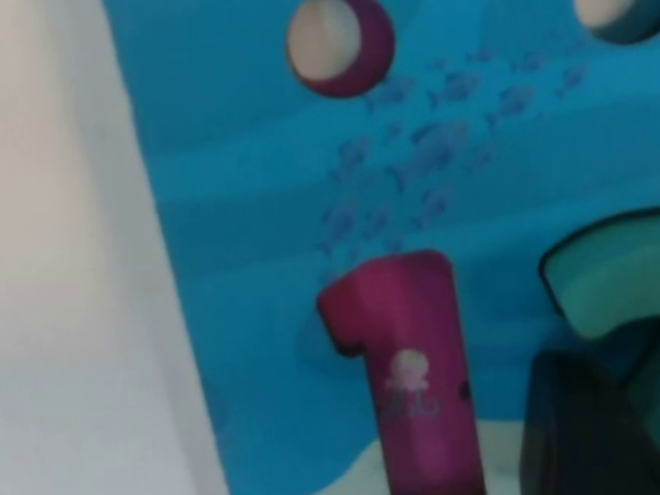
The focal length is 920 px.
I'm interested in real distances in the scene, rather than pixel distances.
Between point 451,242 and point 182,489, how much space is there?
48mm

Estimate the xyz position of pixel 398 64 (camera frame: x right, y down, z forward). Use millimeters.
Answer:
(7, -19, 97)

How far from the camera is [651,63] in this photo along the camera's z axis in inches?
3.86

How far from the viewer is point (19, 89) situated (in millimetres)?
103

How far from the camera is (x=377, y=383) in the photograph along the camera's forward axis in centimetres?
11.2

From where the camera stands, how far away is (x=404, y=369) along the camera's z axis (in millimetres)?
111

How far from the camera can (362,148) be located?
0.100 meters

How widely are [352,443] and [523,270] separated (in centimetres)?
3.0

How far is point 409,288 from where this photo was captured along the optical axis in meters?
0.107

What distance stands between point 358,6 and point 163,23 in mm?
20

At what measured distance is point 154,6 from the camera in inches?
3.69

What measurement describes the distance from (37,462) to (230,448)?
0.082 ft

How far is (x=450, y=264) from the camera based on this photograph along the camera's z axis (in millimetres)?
106

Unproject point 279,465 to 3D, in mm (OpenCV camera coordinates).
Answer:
(-6, 27, 116)

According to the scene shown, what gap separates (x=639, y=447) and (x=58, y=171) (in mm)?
69

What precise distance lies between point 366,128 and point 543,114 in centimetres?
1.9

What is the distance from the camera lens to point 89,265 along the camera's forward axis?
0.110 meters

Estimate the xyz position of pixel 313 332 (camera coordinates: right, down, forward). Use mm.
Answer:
(-2, 10, 109)
